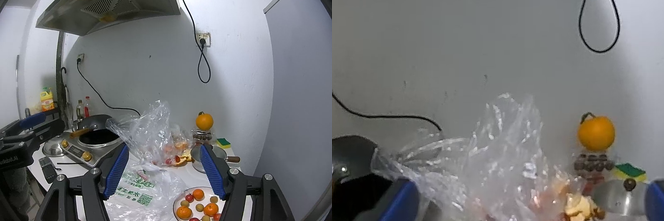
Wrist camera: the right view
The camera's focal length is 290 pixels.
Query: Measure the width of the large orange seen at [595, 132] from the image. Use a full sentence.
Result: A gripper closing on the large orange seen at [595, 132] needs an opening of about 3.8 inches.
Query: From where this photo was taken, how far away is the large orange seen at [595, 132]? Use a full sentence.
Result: The large orange seen at [595, 132] lies at roughly 27.9 inches from the camera.
